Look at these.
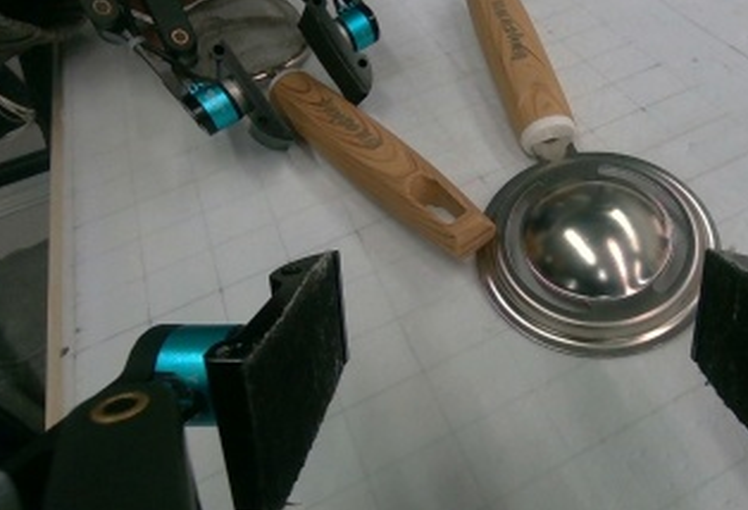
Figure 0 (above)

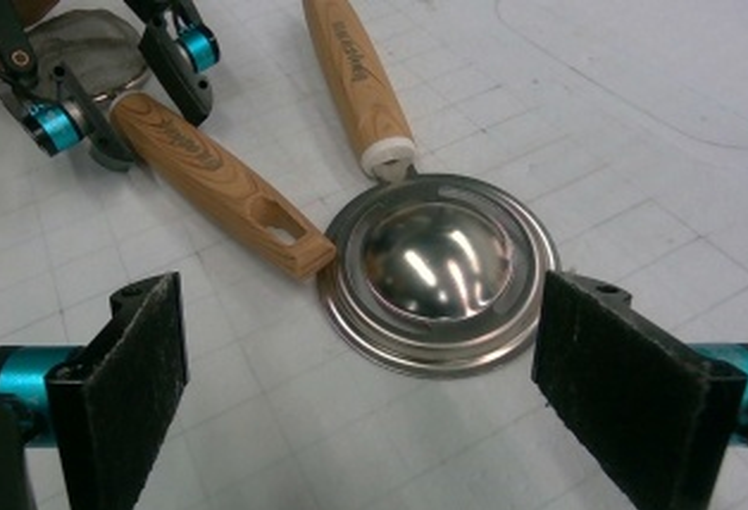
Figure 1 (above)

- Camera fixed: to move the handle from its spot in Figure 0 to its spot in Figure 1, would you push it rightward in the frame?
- No
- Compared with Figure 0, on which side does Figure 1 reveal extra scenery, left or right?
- Right
